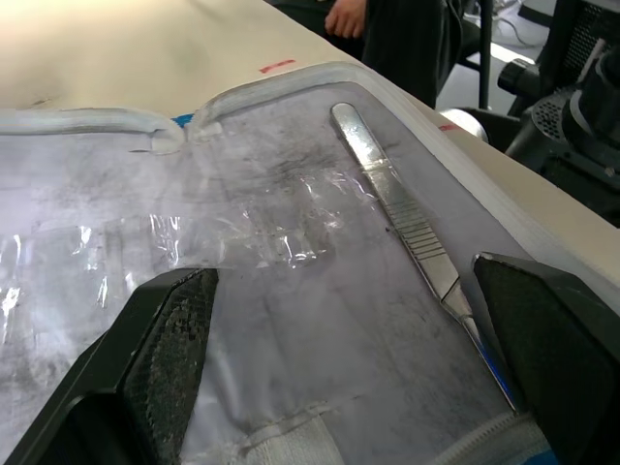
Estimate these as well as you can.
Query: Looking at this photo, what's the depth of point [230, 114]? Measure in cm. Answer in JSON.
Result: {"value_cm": 15.7}
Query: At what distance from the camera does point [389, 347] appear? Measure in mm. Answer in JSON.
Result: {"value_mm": 89}
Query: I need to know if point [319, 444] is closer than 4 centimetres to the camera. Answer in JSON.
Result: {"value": false}
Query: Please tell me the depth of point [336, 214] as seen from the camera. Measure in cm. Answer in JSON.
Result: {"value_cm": 11.6}
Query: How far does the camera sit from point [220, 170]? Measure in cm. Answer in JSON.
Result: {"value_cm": 13.4}
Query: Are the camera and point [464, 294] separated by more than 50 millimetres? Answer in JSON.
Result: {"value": true}
